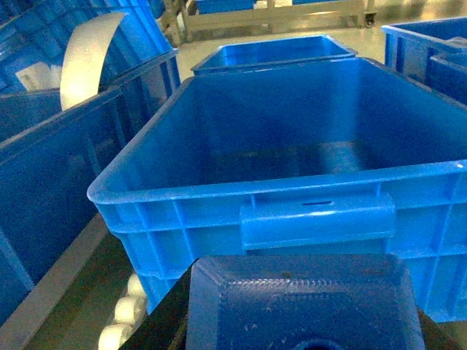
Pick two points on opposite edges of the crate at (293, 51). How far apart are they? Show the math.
Actual size ≈ 32.4 cm
Edges: (201, 61), (345, 46)
Size in pixels = √((345 − 201)² + (61 − 46)²) = 145 px
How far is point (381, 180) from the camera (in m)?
0.207
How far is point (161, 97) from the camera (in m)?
0.877
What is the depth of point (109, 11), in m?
0.687
